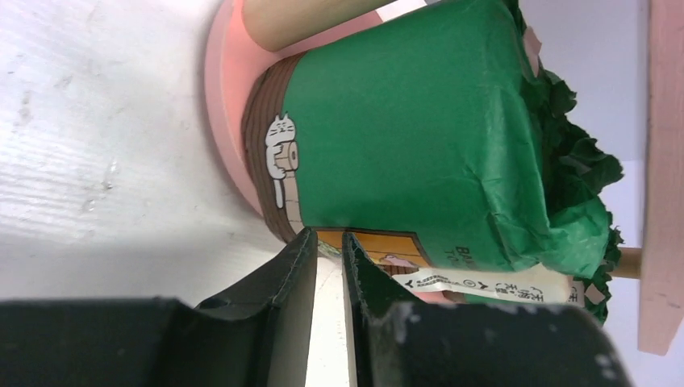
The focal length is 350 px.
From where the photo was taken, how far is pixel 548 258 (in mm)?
103

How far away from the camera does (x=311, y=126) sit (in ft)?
0.471

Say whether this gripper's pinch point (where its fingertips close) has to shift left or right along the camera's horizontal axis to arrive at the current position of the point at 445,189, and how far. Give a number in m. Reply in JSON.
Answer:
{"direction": "right", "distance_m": 0.039}

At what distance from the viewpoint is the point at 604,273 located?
0.259 m

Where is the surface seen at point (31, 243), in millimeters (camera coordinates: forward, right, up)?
(134, -120, -18)

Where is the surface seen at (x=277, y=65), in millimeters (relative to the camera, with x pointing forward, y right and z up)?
(174, -31, 66)

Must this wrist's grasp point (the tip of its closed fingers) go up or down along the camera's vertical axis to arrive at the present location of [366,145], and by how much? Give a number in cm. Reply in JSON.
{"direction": "up", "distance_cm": 3.6}

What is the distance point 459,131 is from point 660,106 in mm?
46

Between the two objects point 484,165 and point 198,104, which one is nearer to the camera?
point 484,165

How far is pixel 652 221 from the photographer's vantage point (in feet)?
0.312

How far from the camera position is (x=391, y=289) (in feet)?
0.273

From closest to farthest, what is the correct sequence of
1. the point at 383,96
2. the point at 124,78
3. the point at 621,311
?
1. the point at 383,96
2. the point at 124,78
3. the point at 621,311

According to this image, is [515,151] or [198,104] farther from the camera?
[198,104]

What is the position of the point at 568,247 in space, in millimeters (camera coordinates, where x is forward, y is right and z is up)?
(99, 65, -14)

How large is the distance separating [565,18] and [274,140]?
0.416m

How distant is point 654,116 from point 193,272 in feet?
0.626

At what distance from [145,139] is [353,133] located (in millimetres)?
104

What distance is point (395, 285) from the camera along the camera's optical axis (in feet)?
0.286

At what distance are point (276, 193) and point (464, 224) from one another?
86 millimetres

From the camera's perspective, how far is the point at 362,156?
0.130 m

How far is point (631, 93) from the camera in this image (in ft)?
1.644

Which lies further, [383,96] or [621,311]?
[621,311]

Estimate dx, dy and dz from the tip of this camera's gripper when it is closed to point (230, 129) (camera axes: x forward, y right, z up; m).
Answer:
(0.018, -0.048, 0.050)

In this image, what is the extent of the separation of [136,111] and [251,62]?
59 mm

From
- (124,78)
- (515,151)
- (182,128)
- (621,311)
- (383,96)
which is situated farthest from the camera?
(621,311)

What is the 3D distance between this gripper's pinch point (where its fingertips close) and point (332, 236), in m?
0.004

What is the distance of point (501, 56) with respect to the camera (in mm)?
104
